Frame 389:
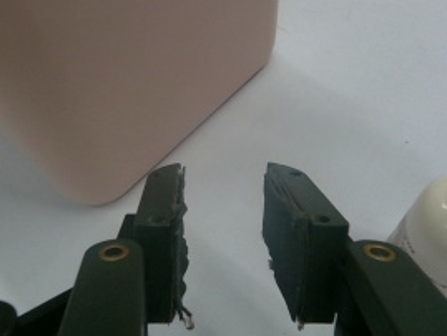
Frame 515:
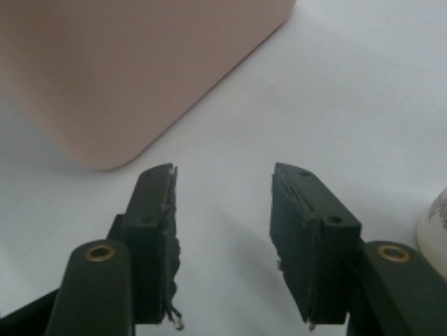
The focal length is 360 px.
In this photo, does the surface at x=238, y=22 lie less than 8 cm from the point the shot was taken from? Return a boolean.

false

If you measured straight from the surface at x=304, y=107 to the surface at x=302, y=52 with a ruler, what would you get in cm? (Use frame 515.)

4

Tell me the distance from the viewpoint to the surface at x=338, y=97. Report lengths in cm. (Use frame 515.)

17

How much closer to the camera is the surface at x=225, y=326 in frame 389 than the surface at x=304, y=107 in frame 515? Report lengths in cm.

3

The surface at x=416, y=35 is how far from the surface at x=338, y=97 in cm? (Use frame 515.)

5

